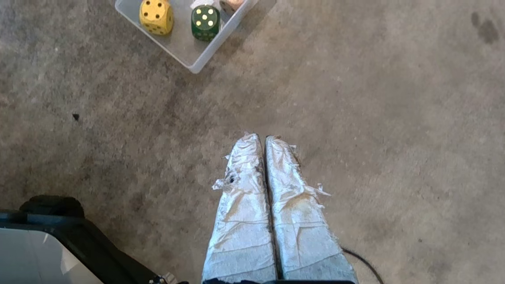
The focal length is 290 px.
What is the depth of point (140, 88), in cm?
57.8
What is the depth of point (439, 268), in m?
0.59
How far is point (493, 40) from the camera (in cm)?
59.2
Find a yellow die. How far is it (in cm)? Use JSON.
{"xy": [156, 16], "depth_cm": 52.7}
